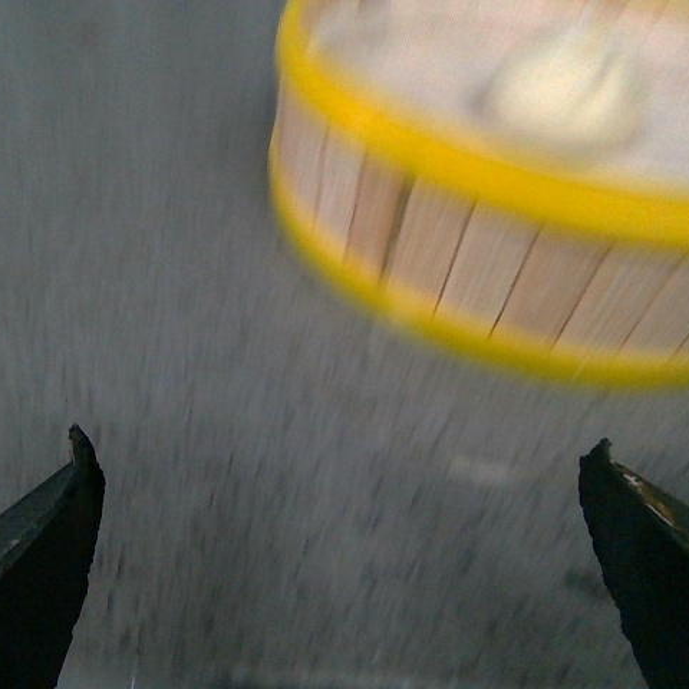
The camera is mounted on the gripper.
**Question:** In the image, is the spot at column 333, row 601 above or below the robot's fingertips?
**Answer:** Below.

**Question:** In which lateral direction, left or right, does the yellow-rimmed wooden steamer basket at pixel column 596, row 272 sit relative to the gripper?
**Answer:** Right.

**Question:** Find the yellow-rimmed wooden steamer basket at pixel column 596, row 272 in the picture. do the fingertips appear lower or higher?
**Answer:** Lower.

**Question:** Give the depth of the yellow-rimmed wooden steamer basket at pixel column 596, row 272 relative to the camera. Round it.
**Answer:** 14 centimetres.

